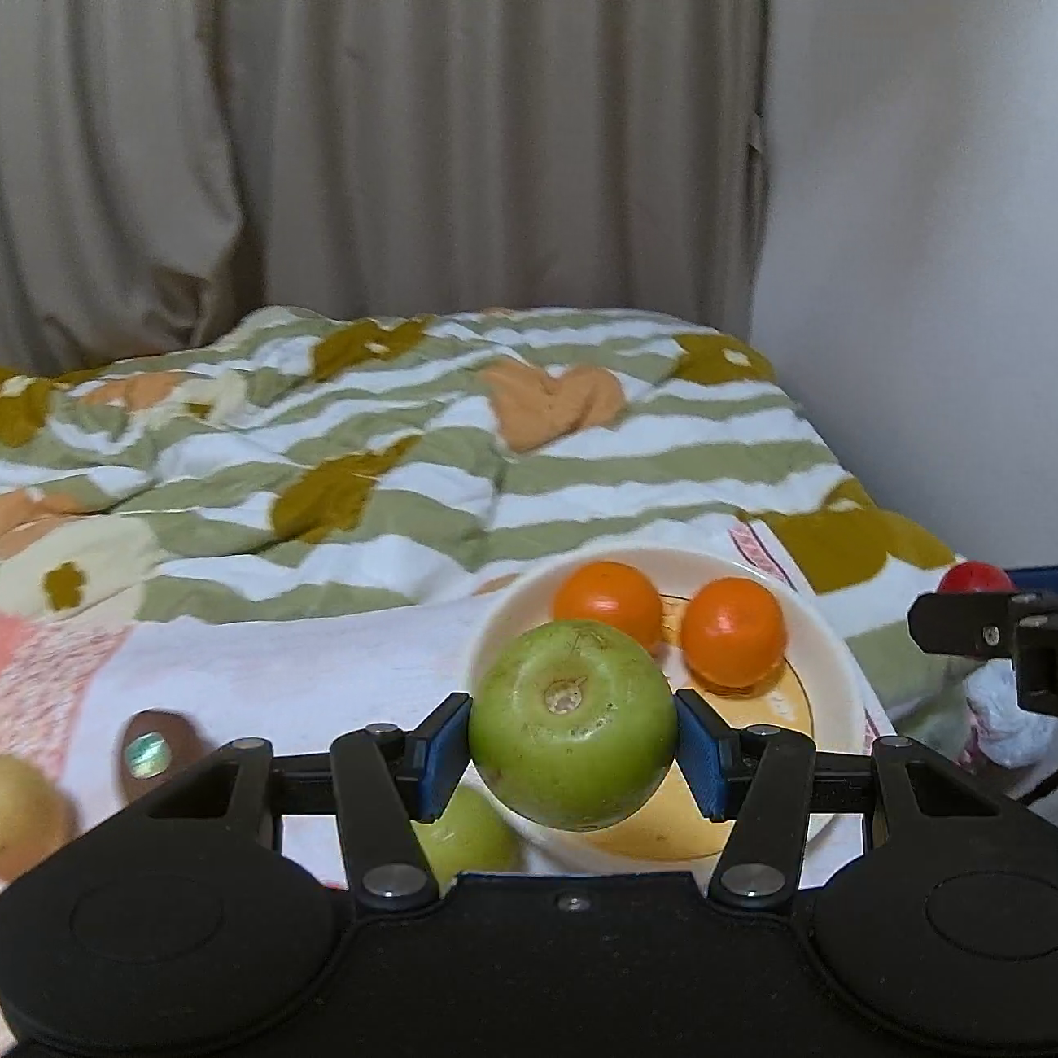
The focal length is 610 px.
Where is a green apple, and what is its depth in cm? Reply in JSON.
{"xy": [571, 718], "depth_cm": 12.4}
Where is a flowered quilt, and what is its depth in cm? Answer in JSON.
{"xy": [309, 465], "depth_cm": 76.0}
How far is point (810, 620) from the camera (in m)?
0.32
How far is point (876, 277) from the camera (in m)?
0.83
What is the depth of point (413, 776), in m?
0.11
